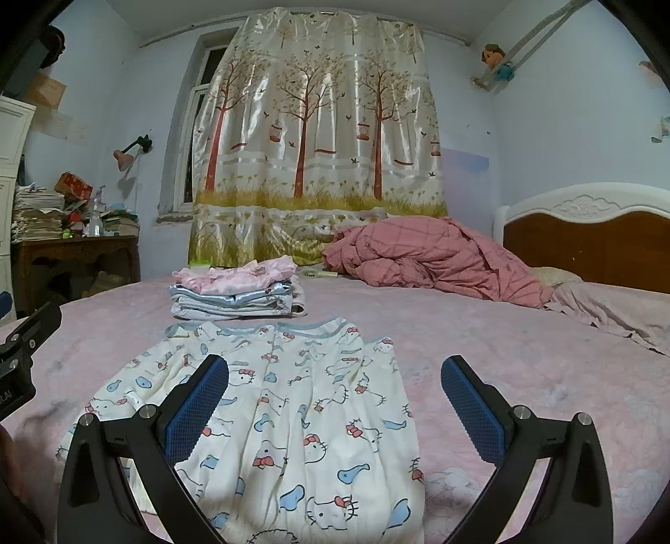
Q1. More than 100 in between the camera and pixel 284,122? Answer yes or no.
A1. no

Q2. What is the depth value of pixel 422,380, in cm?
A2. 31.0

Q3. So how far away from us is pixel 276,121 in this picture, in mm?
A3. 1233

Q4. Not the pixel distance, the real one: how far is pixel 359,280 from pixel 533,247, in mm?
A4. 1003

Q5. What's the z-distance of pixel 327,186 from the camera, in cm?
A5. 130.7

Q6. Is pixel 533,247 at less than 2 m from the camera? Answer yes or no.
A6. yes

